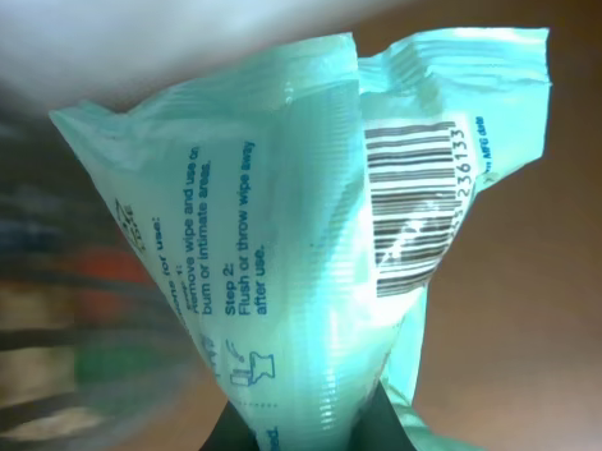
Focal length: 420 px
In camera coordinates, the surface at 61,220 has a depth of 18 in.
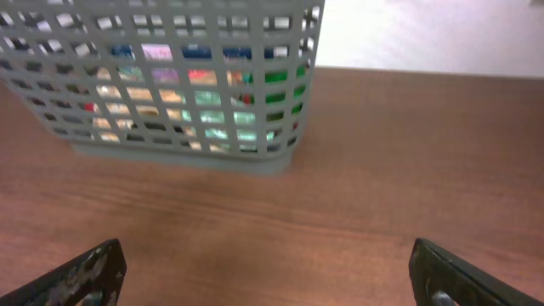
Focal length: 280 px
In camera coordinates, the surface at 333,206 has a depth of 12 in.
